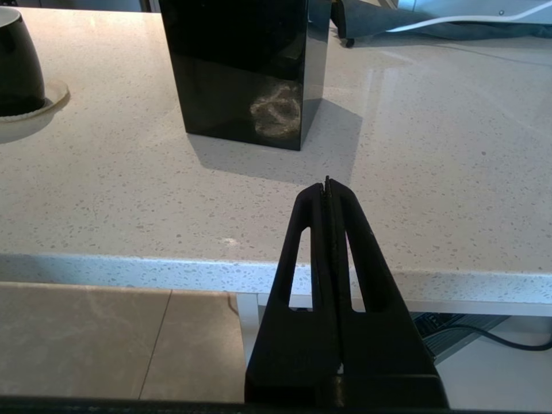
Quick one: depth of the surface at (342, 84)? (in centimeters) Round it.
50 cm

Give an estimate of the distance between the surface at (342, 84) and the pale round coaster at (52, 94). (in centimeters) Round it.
36 cm

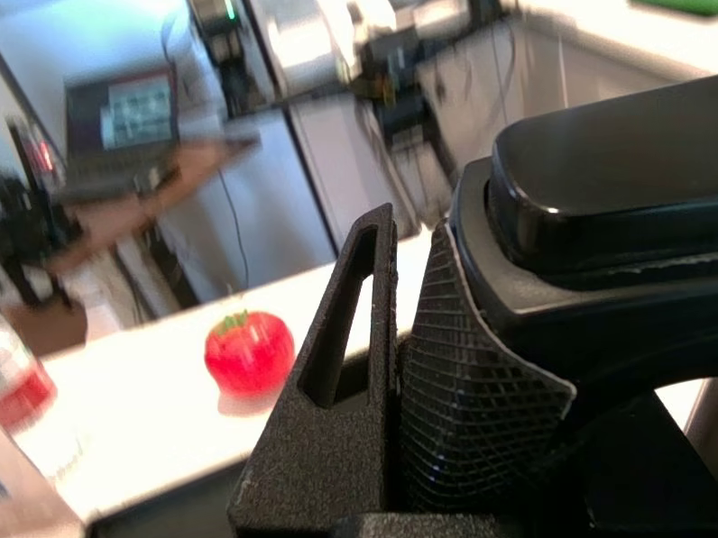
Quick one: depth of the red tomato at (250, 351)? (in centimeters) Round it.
49 cm

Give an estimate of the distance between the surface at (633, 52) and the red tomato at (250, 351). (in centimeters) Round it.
88 cm

